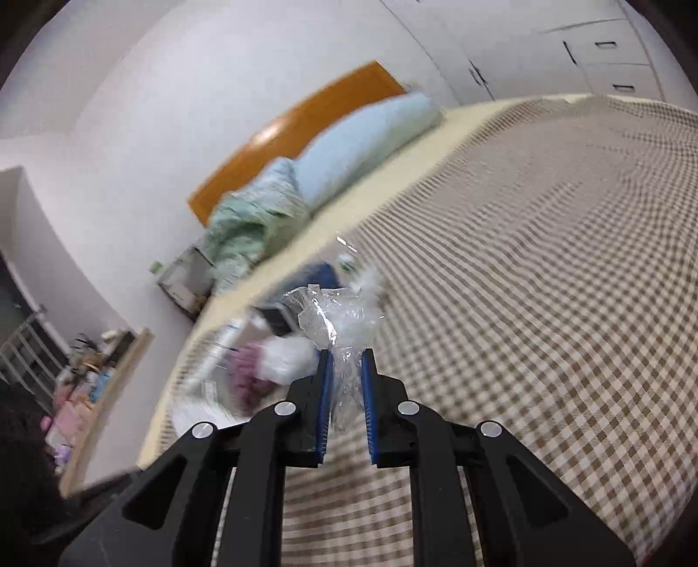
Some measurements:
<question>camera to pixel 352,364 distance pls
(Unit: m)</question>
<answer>0.123 m or so.</answer>
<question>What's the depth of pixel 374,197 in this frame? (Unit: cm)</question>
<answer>Close to 80.2 cm.</answer>
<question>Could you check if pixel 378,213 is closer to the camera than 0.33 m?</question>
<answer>No</answer>
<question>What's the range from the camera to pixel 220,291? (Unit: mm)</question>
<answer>About 1193 mm.</answer>
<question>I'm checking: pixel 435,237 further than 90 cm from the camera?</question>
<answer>No</answer>
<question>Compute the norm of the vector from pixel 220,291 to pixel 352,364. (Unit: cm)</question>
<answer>Estimated: 123.5 cm.</answer>
